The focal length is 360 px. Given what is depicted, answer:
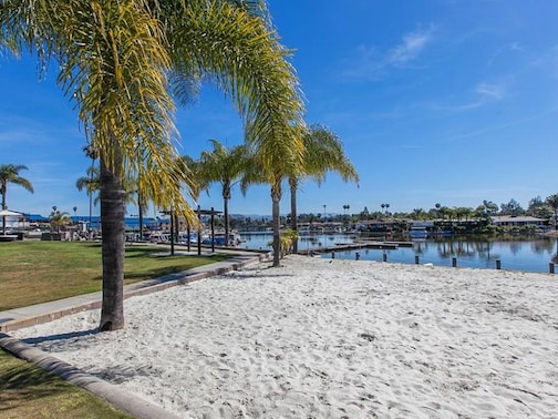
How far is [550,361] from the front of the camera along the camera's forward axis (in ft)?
15.6

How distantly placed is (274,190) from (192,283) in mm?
6809

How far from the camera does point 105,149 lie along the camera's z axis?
11.5 ft

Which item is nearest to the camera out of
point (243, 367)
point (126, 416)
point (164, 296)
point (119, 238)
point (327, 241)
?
point (126, 416)

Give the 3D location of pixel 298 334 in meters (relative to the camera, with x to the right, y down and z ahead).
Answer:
(0.32, 2.12, 6.04)

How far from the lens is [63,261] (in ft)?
55.1

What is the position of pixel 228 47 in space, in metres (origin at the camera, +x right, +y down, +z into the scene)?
(-0.77, -2.47, 5.46)

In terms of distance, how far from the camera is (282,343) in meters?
5.62

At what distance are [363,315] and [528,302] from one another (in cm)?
415

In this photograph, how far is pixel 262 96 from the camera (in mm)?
5538

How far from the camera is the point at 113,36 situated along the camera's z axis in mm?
3382

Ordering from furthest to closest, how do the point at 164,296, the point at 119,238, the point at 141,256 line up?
the point at 141,256
the point at 164,296
the point at 119,238

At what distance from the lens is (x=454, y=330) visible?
20.2ft

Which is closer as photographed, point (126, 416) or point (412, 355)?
point (126, 416)

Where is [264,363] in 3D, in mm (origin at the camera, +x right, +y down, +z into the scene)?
(-206, 2077, 4805)

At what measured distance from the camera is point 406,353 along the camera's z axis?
5.08 metres

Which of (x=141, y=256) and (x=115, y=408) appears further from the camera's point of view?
(x=141, y=256)

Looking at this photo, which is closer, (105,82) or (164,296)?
(105,82)

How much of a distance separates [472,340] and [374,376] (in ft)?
7.54

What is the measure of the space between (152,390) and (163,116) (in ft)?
10.0

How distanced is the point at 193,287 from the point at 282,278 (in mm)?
3117

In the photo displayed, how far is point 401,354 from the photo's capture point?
5.05 m

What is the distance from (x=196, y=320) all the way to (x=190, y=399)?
337cm
